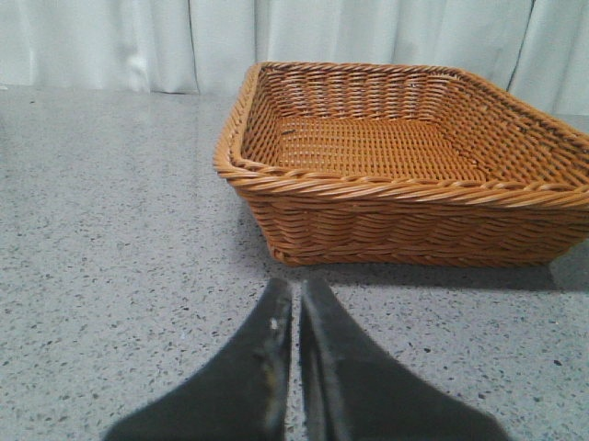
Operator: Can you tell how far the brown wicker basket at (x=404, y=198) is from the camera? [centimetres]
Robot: Looks like 21.4 cm.
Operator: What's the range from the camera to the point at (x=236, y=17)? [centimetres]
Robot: Around 58.5 cm.
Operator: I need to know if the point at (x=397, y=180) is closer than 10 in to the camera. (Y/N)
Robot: Y
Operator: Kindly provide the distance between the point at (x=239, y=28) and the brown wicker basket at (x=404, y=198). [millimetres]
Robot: Straight line: 456 mm.
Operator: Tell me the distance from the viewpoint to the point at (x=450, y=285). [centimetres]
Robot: 26.1 cm, roughly.
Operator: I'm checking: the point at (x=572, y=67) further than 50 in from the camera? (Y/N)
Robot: N
